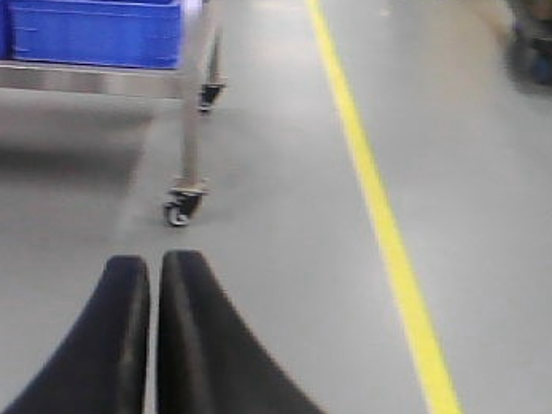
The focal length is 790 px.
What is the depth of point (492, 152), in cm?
237.0
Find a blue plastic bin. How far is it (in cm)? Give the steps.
Position in the image: (75, 16)
Edge pixels: (12, 14), (181, 22)
Size in the image = sqrt((181 - 12)^2 + (22 - 14)^2) = 169 px
Real size: about 39.9 cm
Depth = focal length * real size / size in the image = 790 * 39.9 / 169 = 186.5 cm
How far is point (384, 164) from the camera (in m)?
2.281
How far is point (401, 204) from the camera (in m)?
2.076
